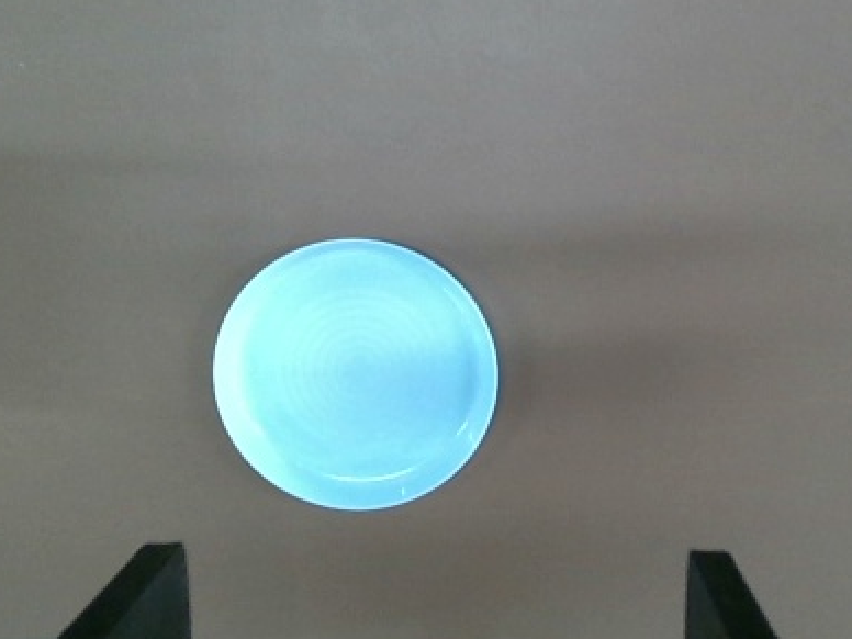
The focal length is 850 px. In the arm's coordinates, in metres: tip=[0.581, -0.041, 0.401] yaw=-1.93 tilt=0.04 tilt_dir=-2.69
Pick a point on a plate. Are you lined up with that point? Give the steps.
Plate: pixel (352, 352)
Where the gripper would land: (461, 265)
Error right in the picture ~ -0.073 m
Error up in the picture ~ -0.058 m
Picture right, in the arm's axes = (cos(yaw), sin(yaw)) = (cos(-1.93), sin(-1.93)) = (-0.352, -0.936)
Picture up, in the arm's axes = (-sin(yaw), cos(yaw)) = (0.936, -0.352)
Move = error right * picture right + error up * picture up = -0.073 * (-0.352, -0.936) + (-0.058) * (0.936, -0.352) = (-0.029, 0.089) m
New position = tip + move = (0.581, -0.041) + (-0.029, 0.089) = (0.552, 0.048) m
Distance to move = sqrt((-0.029)**2 + 0.089**2) = 0.094 m
Lined up (within 0.02 m)? 0.094 >= 0.02, so no
